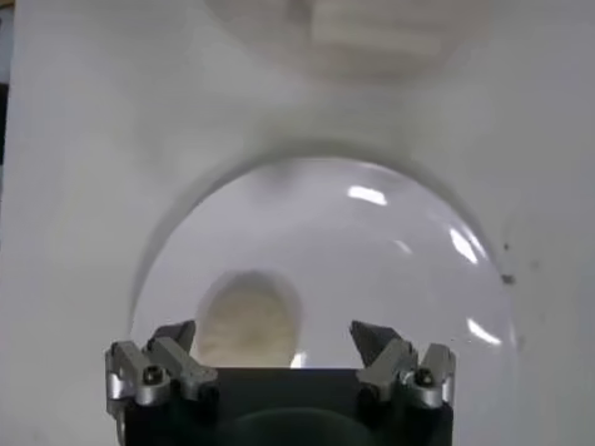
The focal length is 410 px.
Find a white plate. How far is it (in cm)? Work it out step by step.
Position in the image: (330, 223)
Edges: (179, 224), (516, 348)
Size in pixels = sqrt((516 - 179)**2 + (348 - 224)**2) = 359 px
Actual size ~ 28.3 cm
Distance = focal length * actual size / size in pixels = 410 * 28.3 / 359 = 32.3 cm
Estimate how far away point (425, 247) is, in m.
0.338
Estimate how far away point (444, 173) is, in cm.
35.6
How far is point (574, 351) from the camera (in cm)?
35.2
